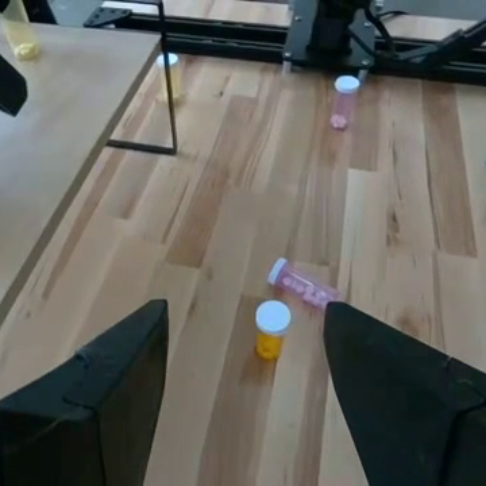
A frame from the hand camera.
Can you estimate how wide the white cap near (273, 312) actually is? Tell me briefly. About 2.7 cm across.
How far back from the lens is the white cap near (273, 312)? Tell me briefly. 33.9 cm.
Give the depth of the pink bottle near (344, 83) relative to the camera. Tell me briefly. Around 52.2 cm.
